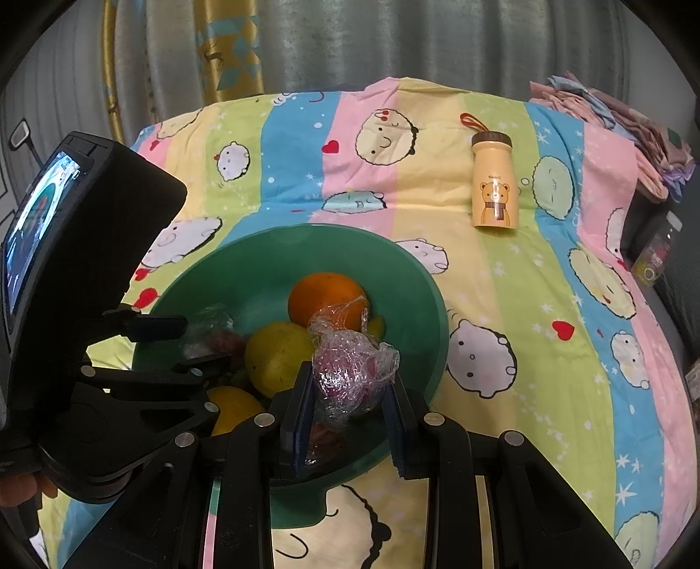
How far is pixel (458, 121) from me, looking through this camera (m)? 0.325
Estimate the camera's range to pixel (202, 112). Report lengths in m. 0.410
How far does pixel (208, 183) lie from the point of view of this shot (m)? 0.440
